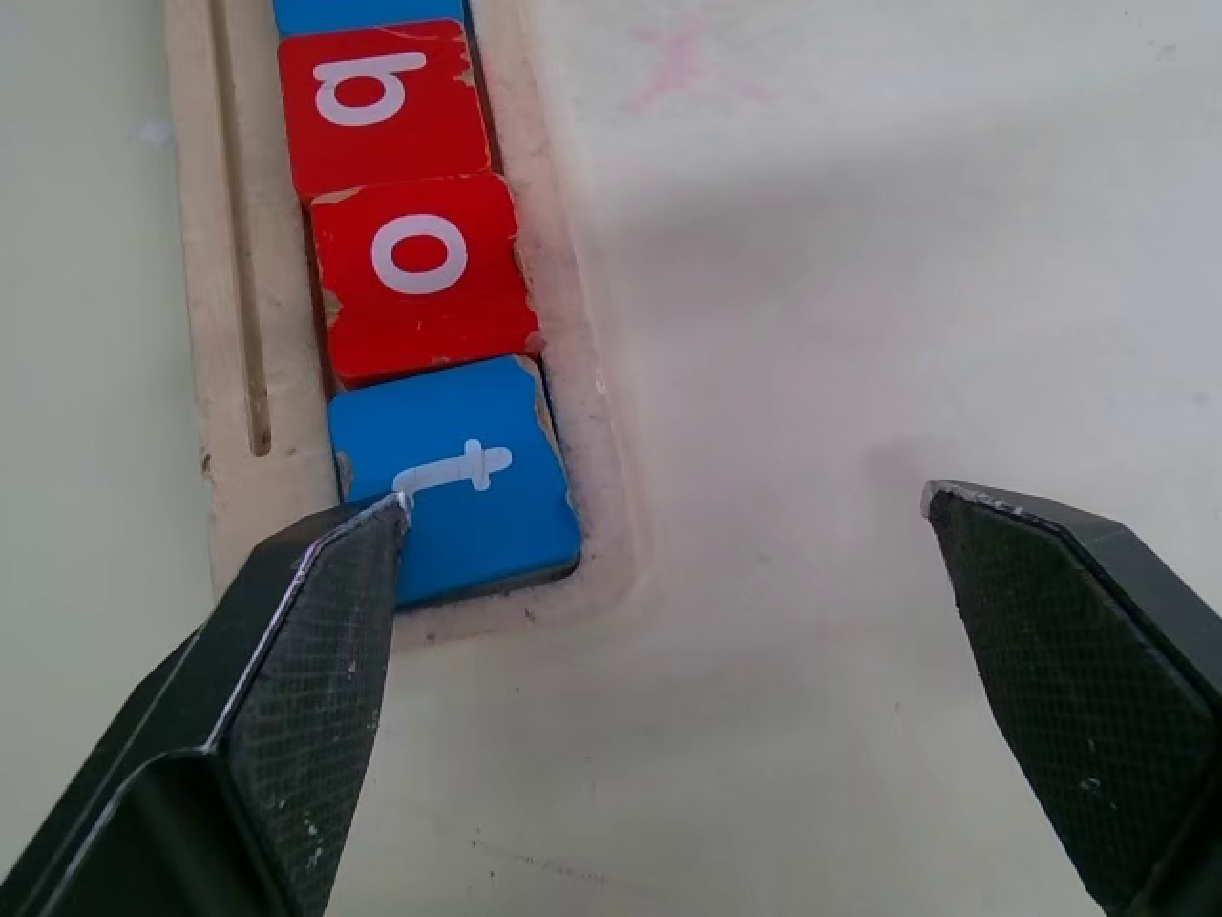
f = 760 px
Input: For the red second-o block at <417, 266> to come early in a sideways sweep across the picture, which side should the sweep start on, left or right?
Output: left
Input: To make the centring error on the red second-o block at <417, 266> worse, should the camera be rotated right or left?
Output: right
